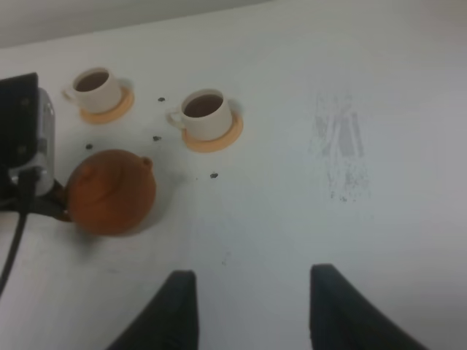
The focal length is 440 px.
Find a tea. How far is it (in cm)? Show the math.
Pixel: (204, 106)
Edges: (184, 113), (222, 98)
Apparent size = sqrt((222 - 184)**2 + (113 - 98)**2) = 41 px
Real size ~ 4.7 cm
Distance from the camera = focal length * real size / apparent size = 440 * 4.7 / 41 = 50.4 cm
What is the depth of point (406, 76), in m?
0.515
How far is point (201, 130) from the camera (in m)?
0.487
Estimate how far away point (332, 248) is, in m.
0.391
